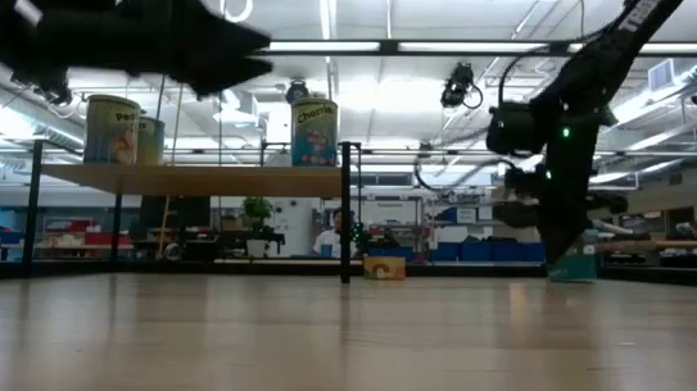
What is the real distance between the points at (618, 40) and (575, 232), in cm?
24.1
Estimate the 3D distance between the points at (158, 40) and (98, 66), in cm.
11.7
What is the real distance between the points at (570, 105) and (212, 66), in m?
0.470
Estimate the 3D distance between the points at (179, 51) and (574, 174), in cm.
47.2
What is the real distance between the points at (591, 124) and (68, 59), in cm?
57.1
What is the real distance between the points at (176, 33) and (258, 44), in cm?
7.2
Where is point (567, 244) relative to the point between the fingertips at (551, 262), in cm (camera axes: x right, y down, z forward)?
0.8, -2.8, -2.9
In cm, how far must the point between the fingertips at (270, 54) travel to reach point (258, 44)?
4.3
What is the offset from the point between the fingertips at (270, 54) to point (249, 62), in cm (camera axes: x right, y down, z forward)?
-2.8, -0.4, 3.3
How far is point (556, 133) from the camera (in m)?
0.526
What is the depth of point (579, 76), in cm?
49.9
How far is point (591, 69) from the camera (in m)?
0.496
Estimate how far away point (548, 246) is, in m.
0.586
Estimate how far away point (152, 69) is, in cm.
41.0
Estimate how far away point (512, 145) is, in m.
0.574
